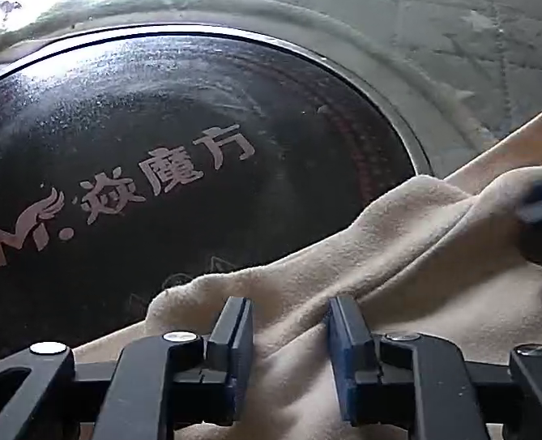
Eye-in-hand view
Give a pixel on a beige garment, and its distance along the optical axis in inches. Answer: (x=456, y=293), 6.7 inches
